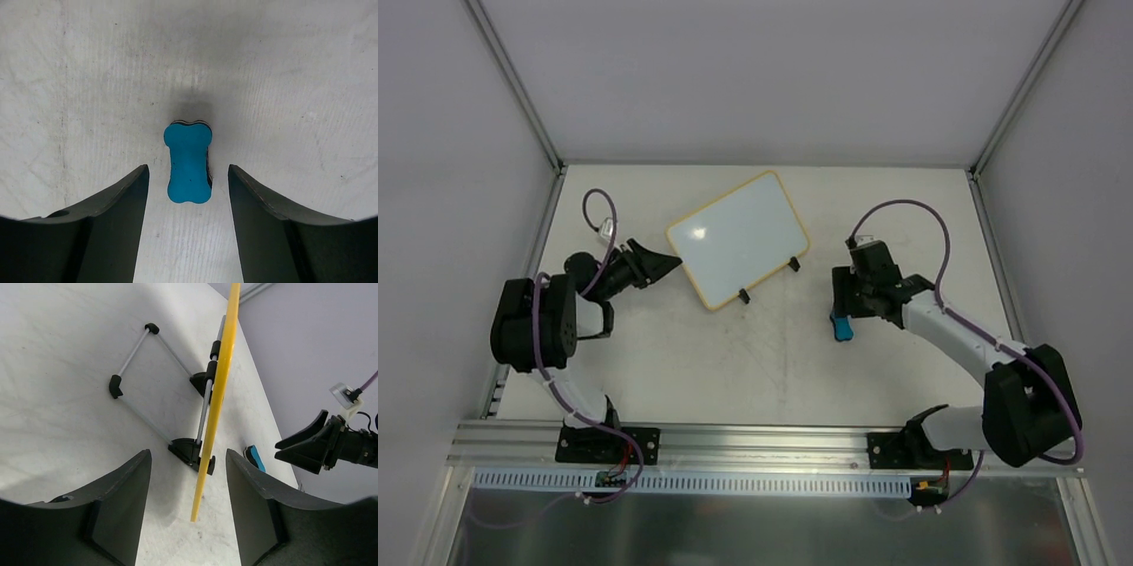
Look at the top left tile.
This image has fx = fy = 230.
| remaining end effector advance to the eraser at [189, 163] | 0.031 m |
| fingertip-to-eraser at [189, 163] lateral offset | 0.001 m right |
